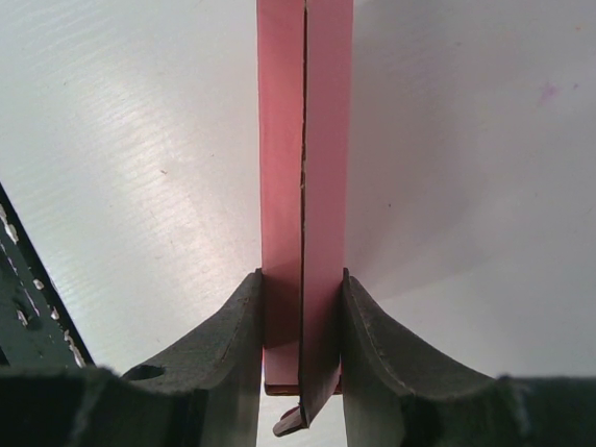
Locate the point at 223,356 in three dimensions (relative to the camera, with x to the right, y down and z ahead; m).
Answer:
(-0.013, 0.024, 0.080)

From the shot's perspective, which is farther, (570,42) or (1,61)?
(1,61)

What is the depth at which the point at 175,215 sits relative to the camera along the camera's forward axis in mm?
224

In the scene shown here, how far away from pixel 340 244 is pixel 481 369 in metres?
0.13

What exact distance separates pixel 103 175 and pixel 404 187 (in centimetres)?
14.8

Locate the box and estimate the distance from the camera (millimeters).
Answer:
(326, 138), 124 millimeters

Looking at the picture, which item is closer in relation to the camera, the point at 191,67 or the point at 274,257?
the point at 274,257

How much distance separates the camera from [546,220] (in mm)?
202

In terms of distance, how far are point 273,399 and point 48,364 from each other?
0.12m

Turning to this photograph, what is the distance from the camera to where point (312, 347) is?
132 millimetres

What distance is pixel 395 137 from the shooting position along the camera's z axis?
20.6 centimetres

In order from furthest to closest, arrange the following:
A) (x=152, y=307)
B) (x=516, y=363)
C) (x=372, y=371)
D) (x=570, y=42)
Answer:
(x=152, y=307) > (x=516, y=363) > (x=570, y=42) > (x=372, y=371)

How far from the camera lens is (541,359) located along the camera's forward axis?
20.9cm

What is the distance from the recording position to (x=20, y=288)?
0.780ft

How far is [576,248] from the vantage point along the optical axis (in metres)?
0.20

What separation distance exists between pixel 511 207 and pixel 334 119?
0.12 meters

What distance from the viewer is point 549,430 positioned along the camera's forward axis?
1.18 inches

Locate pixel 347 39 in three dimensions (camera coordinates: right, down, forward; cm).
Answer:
(1.3, -5.0, 12.1)
